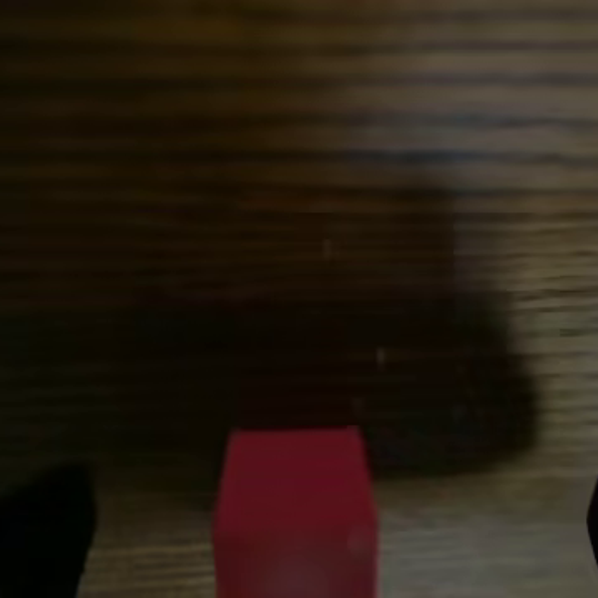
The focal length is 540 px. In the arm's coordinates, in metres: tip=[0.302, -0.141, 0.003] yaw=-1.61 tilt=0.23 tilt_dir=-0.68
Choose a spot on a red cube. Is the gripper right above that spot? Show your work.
Red cube: at (298, 512)
Spot straight below the gripper: (336, 499)
Gap right in the picture ~ -0.006 m
Gap up in the picture ~ 0.005 m (measured in the arm's xy plane; from this camera angle, the point appears below the landing spot)
Picture right, in the arm's axes = (cos(yaw), sin(yaw)) = (cos(-1.61), sin(-1.61)) = (-0.039, -0.999)
Picture up, in the arm's axes = (-sin(yaw), cos(yaw)) = (0.999, -0.039)
Move = gap right * picture right + gap up * picture up = -0.006 * (-0.039, -0.999) + 0.005 * (0.999, -0.039) = (0.005, 0.006) m
New position = tip + move = (0.302, -0.141) + (0.005, 0.006) = (0.307, -0.135) m
Length of the move = sqrt(0.005**2 + 0.006**2) = 0.008 m
Lined up (within 0.02 m)? 0.008 < 0.02, so yes
